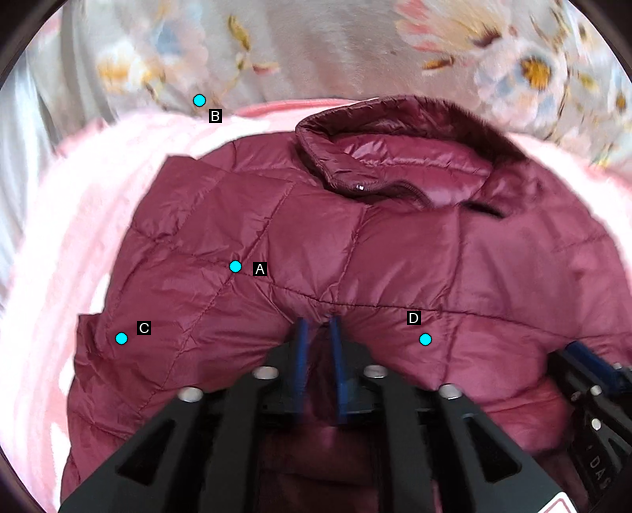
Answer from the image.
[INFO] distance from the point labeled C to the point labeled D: 7 inches
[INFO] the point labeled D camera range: 4 inches
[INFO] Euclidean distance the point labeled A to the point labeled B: 16 inches
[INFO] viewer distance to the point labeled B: 13 inches
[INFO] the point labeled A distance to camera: 6 inches
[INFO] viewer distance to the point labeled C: 4 inches
